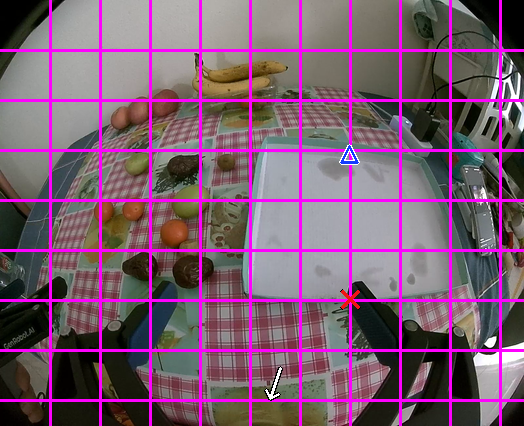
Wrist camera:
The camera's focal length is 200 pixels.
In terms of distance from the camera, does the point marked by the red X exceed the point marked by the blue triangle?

no

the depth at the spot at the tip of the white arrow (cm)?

14.4

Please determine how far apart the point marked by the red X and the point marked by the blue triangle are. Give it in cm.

27.1

